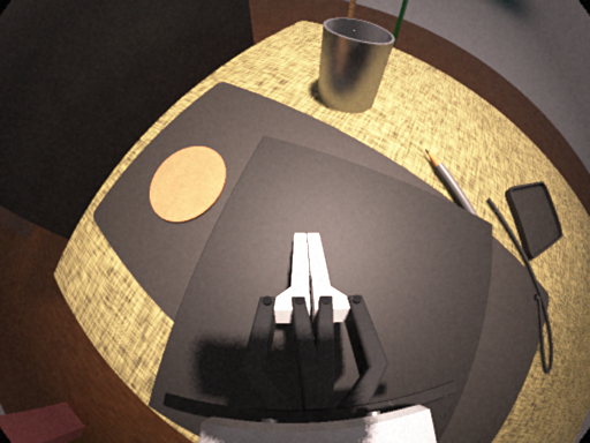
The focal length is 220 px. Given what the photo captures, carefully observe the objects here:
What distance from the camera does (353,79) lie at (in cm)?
20.8

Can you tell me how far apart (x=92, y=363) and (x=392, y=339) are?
5.663 feet

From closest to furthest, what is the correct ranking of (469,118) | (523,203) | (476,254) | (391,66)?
(476,254)
(523,203)
(469,118)
(391,66)

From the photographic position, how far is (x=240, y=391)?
0.118m

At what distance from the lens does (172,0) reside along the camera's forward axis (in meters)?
0.236

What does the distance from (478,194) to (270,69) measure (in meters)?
0.354

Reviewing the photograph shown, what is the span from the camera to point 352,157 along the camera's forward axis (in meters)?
0.232

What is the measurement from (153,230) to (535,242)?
510 millimetres

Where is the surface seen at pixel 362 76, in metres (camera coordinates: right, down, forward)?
(0.074, -0.160, 0.204)

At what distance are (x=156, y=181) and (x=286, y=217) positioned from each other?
6.60 inches

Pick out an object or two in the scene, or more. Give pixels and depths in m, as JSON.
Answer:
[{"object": "marker", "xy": [452, 184], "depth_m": 0.210}, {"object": "coaster", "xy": [188, 184], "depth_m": 0.216}, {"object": "box", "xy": [367, 254], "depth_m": 0.152}, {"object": "mug", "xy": [352, 64], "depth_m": 0.190}, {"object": "tray", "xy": [534, 217], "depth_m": 0.209}]

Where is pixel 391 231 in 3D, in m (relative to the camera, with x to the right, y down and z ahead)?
(0.072, 0.007, 0.157)

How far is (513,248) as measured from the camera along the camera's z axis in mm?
196

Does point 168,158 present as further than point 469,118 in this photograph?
No

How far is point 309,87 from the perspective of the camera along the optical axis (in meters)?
0.278

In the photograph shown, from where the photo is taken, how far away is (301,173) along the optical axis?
0.174m

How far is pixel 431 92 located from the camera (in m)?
0.290

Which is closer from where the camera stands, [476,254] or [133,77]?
[476,254]
